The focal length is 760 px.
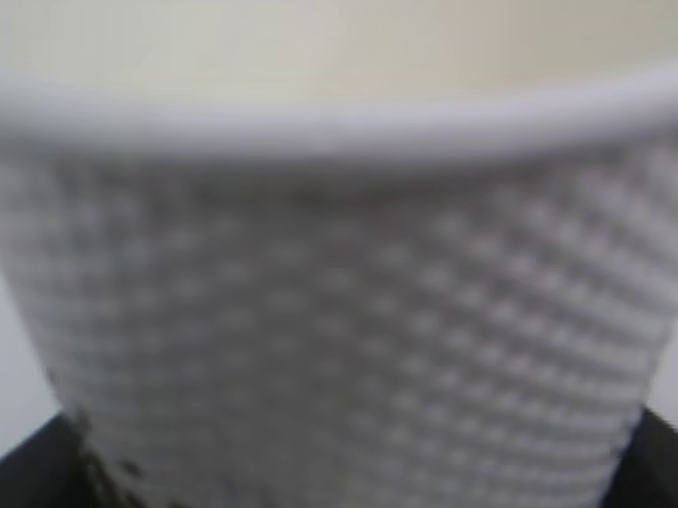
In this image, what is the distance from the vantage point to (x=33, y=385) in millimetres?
294

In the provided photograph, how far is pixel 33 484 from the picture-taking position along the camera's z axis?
79mm

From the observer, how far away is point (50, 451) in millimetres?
85

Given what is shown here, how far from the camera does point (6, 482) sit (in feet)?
0.26

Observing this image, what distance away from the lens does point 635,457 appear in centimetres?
8.3

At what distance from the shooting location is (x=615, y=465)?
0.283ft

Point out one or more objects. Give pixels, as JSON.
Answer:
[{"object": "cup", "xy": [353, 336]}]

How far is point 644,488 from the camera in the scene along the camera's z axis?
0.08 metres
